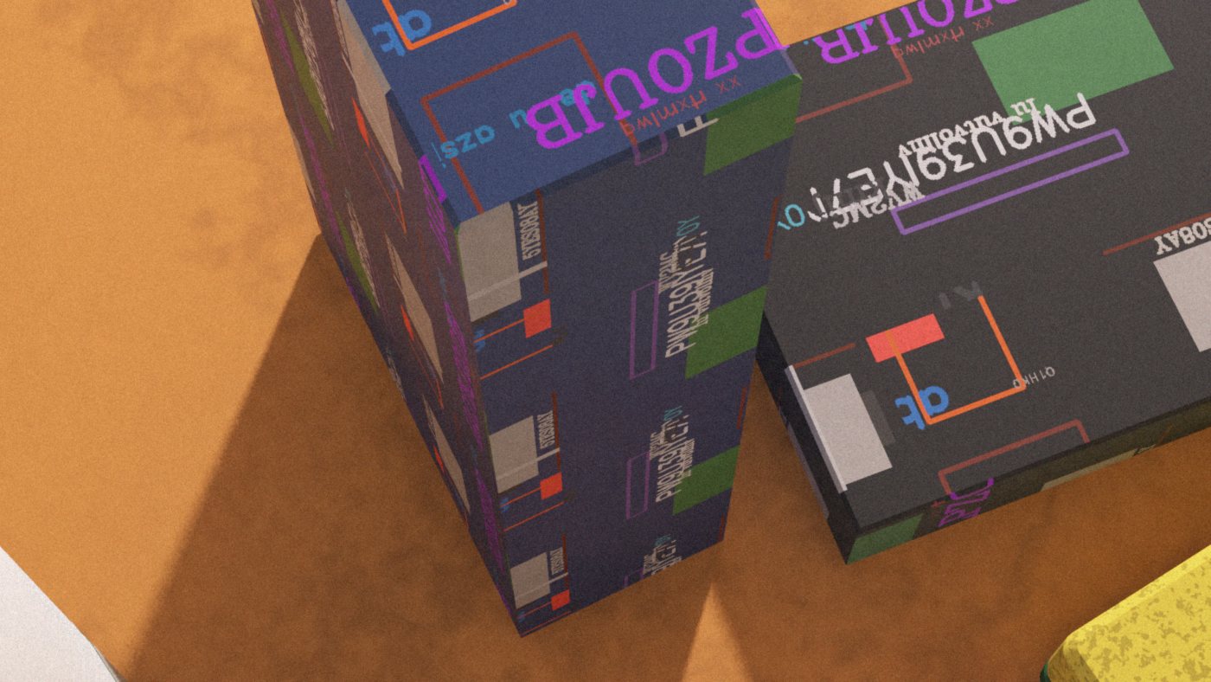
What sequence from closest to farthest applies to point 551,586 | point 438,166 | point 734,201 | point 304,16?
point 438,166
point 734,201
point 304,16
point 551,586

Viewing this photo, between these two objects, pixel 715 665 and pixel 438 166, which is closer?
pixel 438 166

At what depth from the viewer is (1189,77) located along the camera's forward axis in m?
0.404

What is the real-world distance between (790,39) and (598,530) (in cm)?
12.6

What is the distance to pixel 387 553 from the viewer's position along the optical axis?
393mm

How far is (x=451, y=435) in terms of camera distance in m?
0.338

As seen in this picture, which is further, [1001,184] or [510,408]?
[1001,184]

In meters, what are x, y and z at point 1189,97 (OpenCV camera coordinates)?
(0.107, -0.044, 0.403)

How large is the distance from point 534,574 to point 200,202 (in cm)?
11.2

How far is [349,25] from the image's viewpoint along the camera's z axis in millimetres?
234

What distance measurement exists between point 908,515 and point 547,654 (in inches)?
2.66

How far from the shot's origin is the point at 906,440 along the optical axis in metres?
0.379

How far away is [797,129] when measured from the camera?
0.400m

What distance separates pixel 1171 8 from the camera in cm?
40.9

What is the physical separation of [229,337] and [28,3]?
8.3 centimetres

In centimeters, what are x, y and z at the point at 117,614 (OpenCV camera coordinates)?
(-8.6, 4.8, 38.9)

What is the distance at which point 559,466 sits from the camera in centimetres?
31.0

